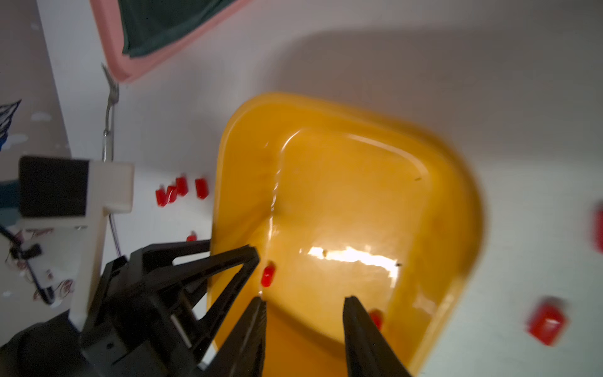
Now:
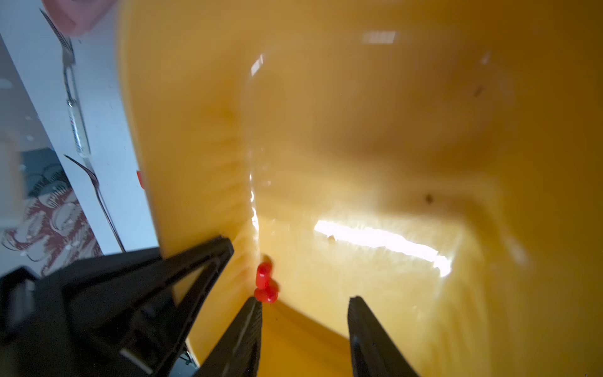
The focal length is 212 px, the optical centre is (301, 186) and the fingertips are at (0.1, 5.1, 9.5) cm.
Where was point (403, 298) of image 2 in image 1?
[367, 299]
